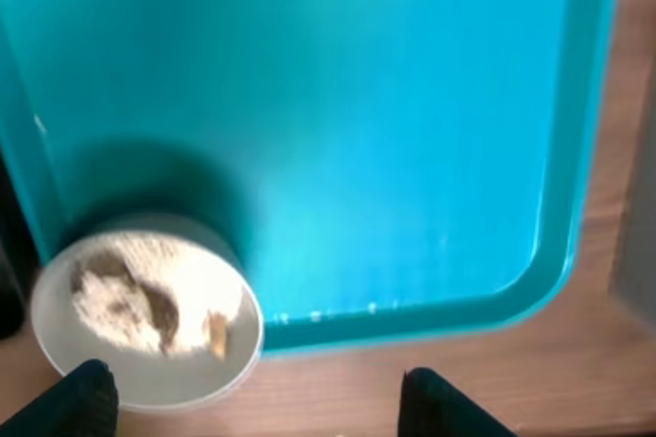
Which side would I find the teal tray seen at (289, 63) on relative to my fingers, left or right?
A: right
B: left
A
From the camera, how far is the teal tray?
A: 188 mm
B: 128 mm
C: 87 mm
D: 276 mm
D
